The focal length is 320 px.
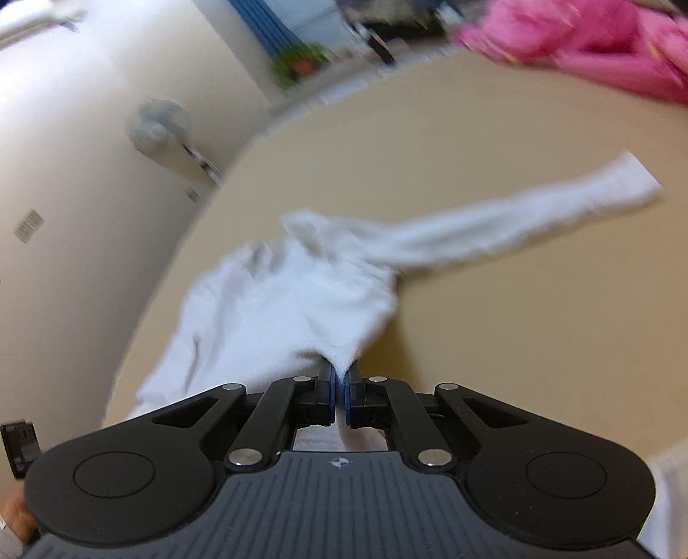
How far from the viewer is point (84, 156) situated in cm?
141.3

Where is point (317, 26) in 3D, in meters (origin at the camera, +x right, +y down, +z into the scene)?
(-0.143, -2.086, 1.977)

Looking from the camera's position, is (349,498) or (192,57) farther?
(192,57)

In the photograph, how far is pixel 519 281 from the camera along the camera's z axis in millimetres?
326

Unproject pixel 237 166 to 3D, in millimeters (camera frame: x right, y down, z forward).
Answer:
(-450, -555, 1371)

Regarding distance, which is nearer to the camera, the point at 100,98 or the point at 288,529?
the point at 288,529

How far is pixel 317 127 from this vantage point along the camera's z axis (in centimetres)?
110.9

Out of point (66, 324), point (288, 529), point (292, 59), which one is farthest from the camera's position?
point (292, 59)

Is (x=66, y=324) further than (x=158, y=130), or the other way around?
(x=158, y=130)

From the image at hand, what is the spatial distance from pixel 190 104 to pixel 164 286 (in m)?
1.68

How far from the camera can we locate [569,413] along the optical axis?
0.21 m

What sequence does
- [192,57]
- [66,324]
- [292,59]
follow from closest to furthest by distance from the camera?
1. [66,324]
2. [192,57]
3. [292,59]

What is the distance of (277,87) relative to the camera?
2.05 m

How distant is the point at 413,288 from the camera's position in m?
0.41

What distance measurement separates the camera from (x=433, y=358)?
1.077 ft

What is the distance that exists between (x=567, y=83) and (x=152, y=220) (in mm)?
2245

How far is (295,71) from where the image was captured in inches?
77.60

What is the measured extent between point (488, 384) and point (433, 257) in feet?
0.62

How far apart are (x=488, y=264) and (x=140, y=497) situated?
1.305ft

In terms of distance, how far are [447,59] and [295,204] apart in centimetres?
96.0

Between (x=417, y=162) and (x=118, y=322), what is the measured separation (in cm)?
178.2

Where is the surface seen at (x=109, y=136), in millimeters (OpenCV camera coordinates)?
(-1484, -994, 1572)

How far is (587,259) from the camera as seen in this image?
28.9 cm
